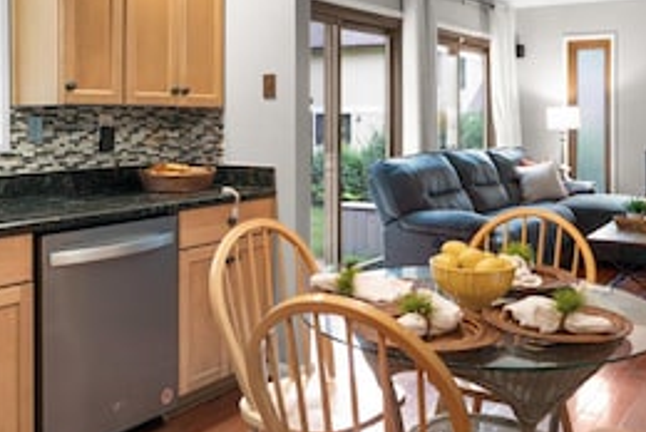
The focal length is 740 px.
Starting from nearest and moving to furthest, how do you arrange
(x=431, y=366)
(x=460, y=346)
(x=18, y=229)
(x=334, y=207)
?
(x=431, y=366) < (x=460, y=346) < (x=18, y=229) < (x=334, y=207)

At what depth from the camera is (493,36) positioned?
741 centimetres

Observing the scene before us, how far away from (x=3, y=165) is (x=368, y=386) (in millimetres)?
1759

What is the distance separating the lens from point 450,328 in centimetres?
170

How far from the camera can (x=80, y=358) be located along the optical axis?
2.73 metres

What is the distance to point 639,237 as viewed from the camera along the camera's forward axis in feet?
16.0

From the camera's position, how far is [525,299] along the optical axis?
1.90 metres

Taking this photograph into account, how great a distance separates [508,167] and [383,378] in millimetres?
5355

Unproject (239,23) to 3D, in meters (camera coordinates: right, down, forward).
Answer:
(-0.40, -0.95, 3.53)

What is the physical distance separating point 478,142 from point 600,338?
5.94 metres

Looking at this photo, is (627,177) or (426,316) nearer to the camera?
(426,316)

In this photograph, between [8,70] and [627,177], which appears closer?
[8,70]

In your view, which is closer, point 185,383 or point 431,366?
point 431,366

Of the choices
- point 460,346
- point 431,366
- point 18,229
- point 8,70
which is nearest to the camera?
point 431,366

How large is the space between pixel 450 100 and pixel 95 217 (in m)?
4.85

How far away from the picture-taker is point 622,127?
7441 millimetres

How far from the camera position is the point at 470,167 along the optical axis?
19.6ft

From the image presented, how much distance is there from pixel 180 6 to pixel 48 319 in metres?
1.53

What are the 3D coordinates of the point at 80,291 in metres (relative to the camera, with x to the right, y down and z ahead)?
(-0.85, 0.25, 2.69)

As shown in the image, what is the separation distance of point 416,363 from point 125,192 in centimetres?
241

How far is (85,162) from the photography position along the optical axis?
339cm

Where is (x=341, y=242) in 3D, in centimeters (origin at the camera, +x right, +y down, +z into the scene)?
(14, 17, 563)

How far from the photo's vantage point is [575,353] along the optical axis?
163 centimetres
